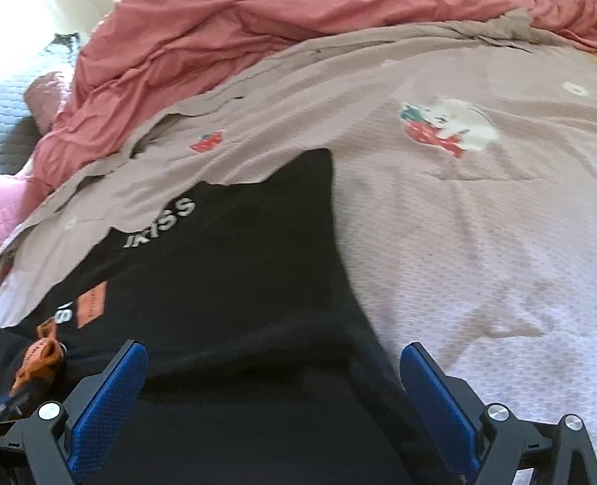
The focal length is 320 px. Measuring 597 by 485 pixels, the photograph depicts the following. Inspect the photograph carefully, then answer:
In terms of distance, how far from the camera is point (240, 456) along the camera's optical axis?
0.434ft

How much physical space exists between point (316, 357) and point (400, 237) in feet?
0.311

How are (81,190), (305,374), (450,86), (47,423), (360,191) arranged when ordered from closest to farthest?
(47,423)
(305,374)
(360,191)
(450,86)
(81,190)

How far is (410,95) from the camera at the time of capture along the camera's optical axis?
0.282 metres

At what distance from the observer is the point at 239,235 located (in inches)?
9.75

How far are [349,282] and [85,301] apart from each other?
267 mm

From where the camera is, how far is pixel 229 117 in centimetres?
44.2

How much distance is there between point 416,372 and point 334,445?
5.9 cm

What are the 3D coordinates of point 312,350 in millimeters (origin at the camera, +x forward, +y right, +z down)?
(157, 8, 56)

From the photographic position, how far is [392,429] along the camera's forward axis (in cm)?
11.6

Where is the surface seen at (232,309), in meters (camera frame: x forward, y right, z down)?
(0.203, -0.044, 0.045)

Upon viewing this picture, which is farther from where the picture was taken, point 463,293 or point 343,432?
point 463,293

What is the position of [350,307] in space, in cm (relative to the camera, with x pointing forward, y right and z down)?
(17.0, 2.9, 3.5)

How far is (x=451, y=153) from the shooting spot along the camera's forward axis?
226 mm

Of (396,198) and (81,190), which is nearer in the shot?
(396,198)

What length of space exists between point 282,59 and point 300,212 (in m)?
0.371

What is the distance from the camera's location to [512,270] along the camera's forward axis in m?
0.150

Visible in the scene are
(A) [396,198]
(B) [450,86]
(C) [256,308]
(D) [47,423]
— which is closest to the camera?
(D) [47,423]

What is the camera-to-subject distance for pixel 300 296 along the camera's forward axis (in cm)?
19.0

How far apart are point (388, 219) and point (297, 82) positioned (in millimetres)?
298

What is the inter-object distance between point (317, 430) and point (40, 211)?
68.5 centimetres

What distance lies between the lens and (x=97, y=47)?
485 mm

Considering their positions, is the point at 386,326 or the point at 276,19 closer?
the point at 386,326
